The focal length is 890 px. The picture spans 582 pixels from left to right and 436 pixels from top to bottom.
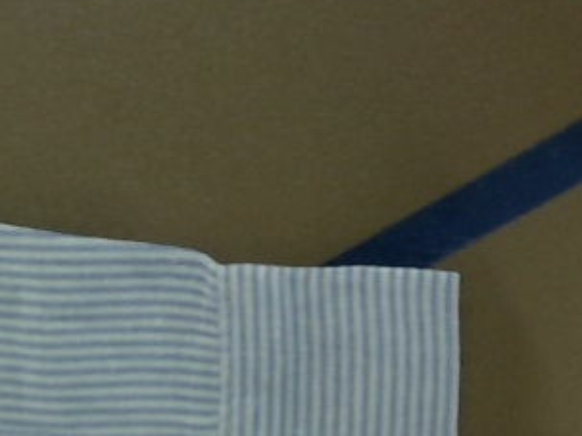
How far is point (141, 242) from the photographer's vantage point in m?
0.16

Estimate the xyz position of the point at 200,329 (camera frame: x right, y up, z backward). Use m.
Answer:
(-0.017, -0.021, -0.162)

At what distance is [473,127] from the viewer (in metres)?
0.17

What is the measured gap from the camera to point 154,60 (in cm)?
16.7

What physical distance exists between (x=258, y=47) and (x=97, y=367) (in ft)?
0.22

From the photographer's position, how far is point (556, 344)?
16.9 centimetres

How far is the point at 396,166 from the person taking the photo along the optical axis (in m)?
0.17

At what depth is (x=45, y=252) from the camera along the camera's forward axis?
16.4 cm

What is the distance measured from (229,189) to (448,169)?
40mm

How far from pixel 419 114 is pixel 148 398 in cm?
7.2

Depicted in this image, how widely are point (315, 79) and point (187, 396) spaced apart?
0.207 feet

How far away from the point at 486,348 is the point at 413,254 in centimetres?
2.2

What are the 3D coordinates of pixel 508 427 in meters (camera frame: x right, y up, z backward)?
(0.040, -0.039, -0.170)

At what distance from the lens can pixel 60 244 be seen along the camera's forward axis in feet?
0.54

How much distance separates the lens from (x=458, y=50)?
16.6 cm

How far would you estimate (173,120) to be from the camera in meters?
0.17

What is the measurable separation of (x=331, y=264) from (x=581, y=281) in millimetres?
44

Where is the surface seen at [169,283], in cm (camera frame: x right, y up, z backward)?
(-2.2, -1.2, -16.3)
